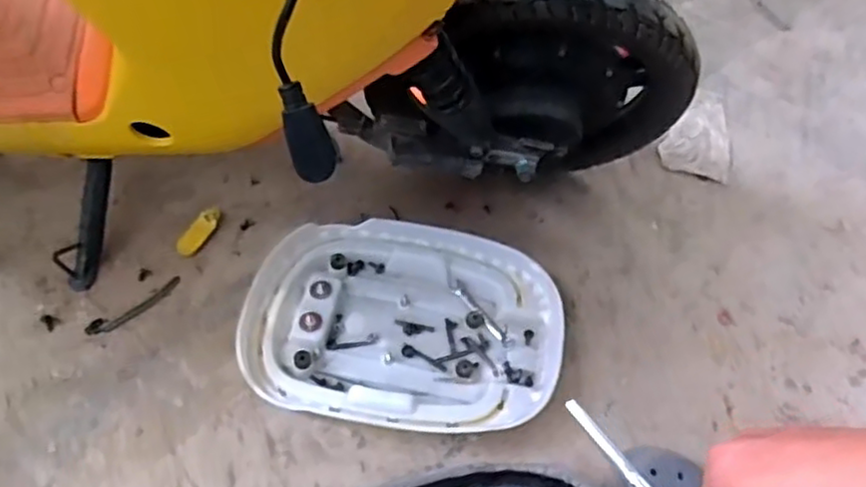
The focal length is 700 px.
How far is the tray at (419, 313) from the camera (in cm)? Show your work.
Edge pixels: (244, 299), (563, 353)
Real span: about 38.0 cm
Span in the image = sqrt((563 - 244)^2 + (353 - 299)^2) = 324 px
Depth = focal length * real span / span in the image = 700 * 38.0 / 324 = 82.1 cm
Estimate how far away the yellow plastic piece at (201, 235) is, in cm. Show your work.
Edge pixels: (219, 208), (179, 254)
Real span: about 7.9 cm
Span in the image = sqrt((219 - 179)^2 + (254 - 208)^2) = 61 px
Depth = focal length * real span / span in the image = 700 * 7.9 / 61 = 90.7 cm
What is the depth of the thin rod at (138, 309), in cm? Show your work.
Edge pixels: (85, 332), (178, 282)
Real span: about 12.9 cm
Span in the image = sqrt((178 - 85)^2 + (332 - 282)^2) = 106 px
Depth = focal length * real span / span in the image = 700 * 12.9 / 106 = 85.2 cm
